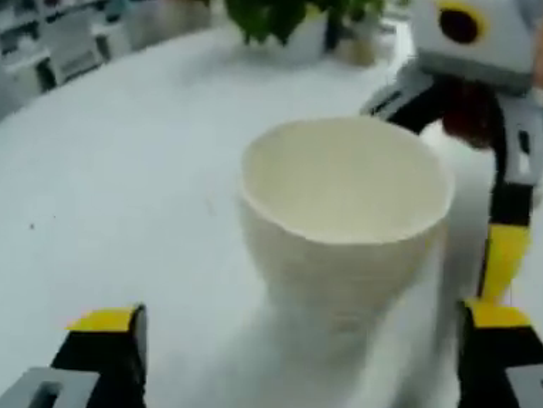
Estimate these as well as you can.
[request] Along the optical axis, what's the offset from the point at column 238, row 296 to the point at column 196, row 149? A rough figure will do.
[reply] 142 millimeters farther.
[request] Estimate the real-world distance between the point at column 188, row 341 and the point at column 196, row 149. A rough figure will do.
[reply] Around 223 millimeters, point to point.
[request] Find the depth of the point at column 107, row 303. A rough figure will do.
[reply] Roughly 183 millimeters from the viewpoint.
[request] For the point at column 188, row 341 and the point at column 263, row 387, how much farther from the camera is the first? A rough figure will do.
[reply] 22 millimeters more distance.
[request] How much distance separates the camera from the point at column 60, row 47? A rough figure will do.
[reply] 1810 millimeters, roughly.
